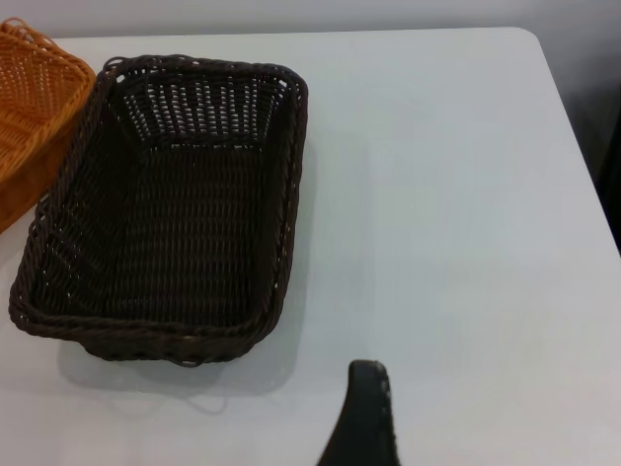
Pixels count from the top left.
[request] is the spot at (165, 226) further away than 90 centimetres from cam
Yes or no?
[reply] no
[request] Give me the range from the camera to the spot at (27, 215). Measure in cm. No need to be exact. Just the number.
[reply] 55
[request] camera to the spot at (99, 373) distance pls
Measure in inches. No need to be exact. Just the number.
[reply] 19
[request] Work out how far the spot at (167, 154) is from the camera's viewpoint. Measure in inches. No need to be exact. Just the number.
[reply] 23
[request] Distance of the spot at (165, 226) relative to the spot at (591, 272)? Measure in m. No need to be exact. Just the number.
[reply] 0.37
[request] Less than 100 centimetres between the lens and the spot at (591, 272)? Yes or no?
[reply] yes
